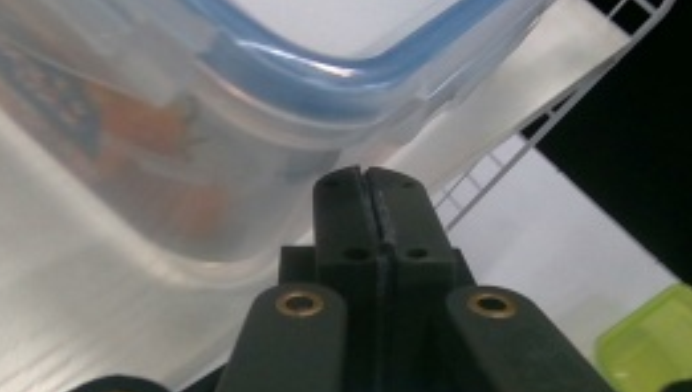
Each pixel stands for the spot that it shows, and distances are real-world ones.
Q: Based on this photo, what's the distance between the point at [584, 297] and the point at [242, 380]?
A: Estimated: 48 cm.
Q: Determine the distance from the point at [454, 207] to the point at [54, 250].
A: Roughly 31 cm in a straight line.
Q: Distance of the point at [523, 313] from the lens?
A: It's 8 cm away.
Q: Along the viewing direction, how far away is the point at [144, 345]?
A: The depth is 30 cm.
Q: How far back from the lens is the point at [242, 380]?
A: Estimated at 6 cm.
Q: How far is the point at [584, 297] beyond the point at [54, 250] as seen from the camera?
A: by 17 cm
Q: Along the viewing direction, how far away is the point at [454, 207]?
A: It's roughly 49 cm from the lens.
